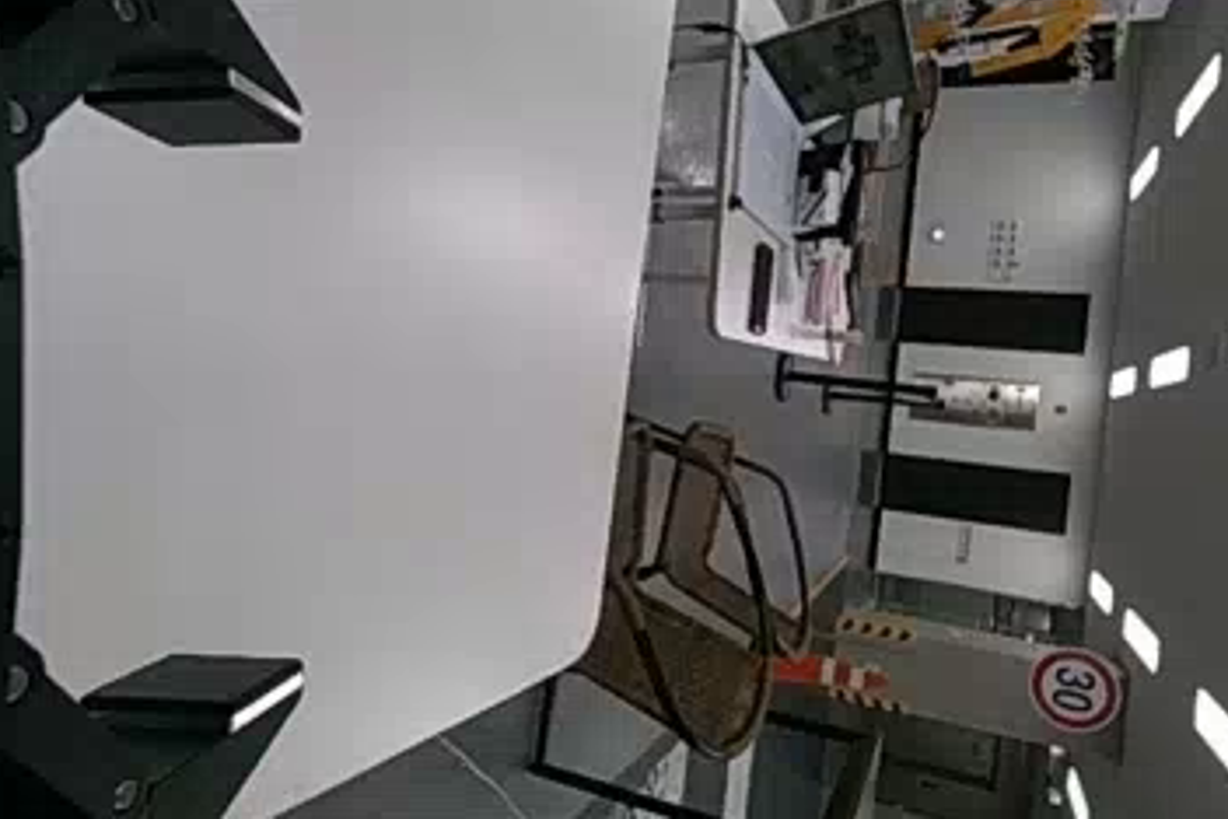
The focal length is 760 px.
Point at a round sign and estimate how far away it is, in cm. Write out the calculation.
Pixel: (1072, 680)
Endpoints: (1035, 699), (1117, 682)
Size in the image = √((1117 - 1035)² + (699 - 682)²) = 84 px
Real size ≈ 42.9 cm
Depth = focal length × real size / size in the image = 760 × 42.9 / 84 = 388.1 cm
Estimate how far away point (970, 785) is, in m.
10.00
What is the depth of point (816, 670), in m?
4.46
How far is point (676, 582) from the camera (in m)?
1.89
